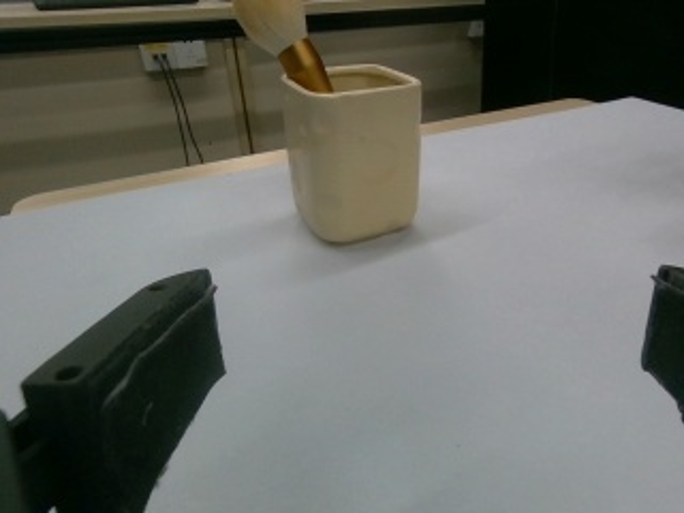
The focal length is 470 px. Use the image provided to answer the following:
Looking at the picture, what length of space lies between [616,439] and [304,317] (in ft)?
0.564

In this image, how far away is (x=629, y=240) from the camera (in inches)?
12.90

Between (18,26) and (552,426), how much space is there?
1.202m

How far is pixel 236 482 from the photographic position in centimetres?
19.3

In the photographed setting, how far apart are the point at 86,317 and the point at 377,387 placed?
0.184 meters

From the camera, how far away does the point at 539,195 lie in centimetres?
39.7

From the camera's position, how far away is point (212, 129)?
1.503m

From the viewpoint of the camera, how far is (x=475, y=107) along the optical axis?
195.7 cm

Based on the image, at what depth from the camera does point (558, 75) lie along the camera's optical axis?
1421mm

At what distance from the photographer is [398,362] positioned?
0.242 meters

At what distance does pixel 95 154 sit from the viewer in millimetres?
1381

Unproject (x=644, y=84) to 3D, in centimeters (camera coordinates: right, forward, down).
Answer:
(82.0, 117.9, -46.8)

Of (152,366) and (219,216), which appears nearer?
(152,366)

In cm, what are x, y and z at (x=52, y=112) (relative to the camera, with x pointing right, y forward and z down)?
(-75.7, 128.9, -38.0)

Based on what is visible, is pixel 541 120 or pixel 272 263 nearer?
pixel 272 263

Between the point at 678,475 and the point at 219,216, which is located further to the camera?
the point at 219,216

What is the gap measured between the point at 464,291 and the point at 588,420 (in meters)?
0.107

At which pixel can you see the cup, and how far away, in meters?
(351,150), 0.301 meters
